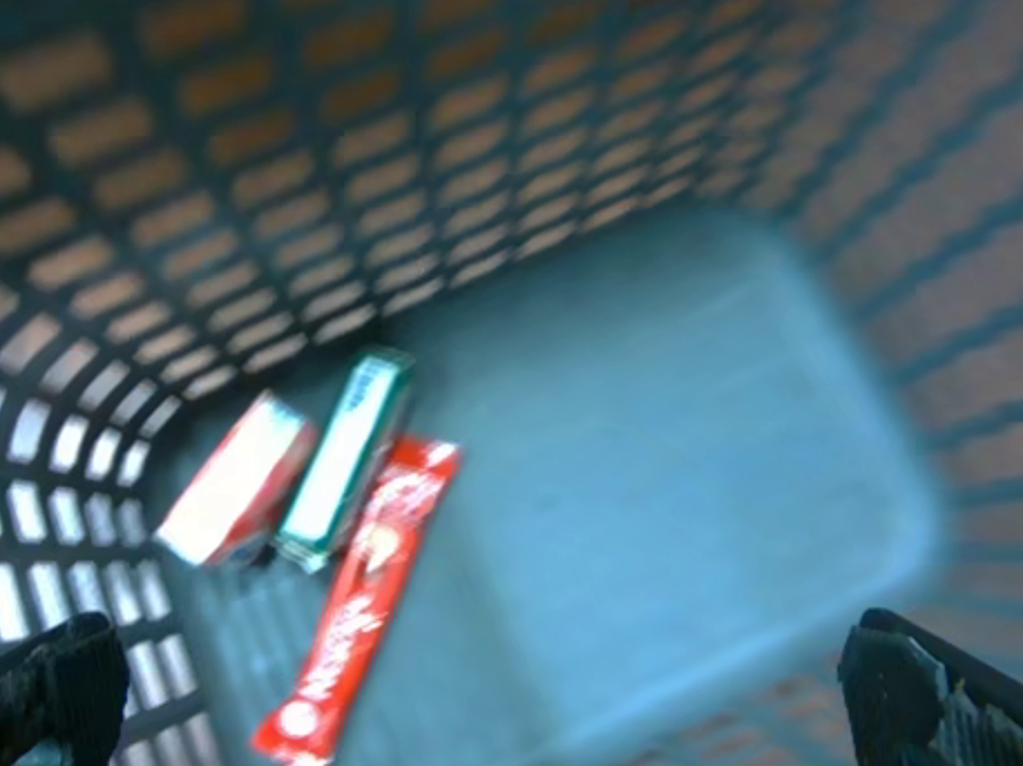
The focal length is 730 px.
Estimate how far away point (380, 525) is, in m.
0.34
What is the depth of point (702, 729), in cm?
32.6
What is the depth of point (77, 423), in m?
0.29
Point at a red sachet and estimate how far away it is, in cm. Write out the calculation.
Location: (295, 738)
Opposite edges: (334, 590), (390, 617)
Size in pixels = √((390 - 334)² + (617 - 590)²) = 62 px
True size ≈ 2.8 cm
Distance from the camera = focal length · true size / size in pixels = 730 · 2.8 / 62 = 33.0 cm
